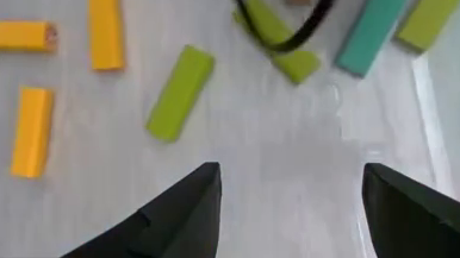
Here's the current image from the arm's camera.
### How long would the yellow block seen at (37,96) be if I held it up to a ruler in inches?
3.0 in

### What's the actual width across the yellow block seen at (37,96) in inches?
1.0 in

